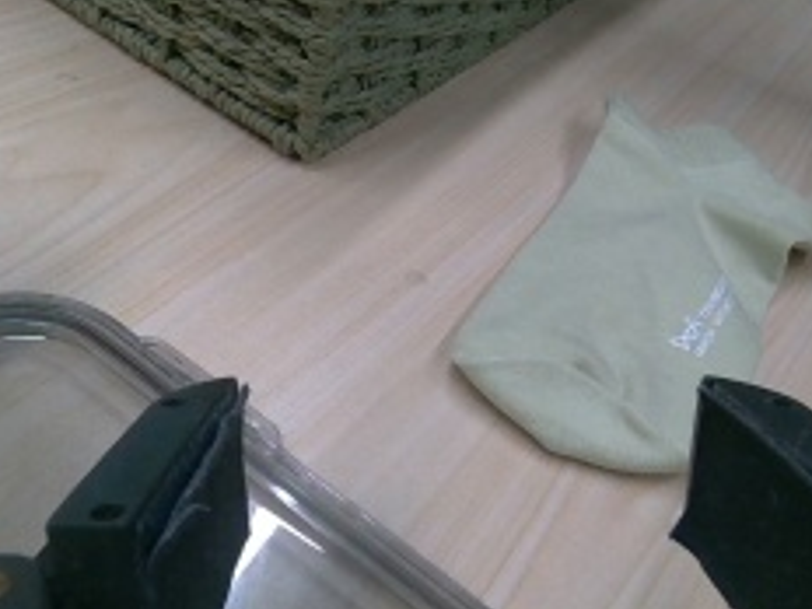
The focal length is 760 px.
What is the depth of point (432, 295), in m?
0.213
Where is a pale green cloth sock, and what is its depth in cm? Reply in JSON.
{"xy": [621, 313], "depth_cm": 22.4}
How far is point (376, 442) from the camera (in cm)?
17.9
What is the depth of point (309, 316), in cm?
19.8
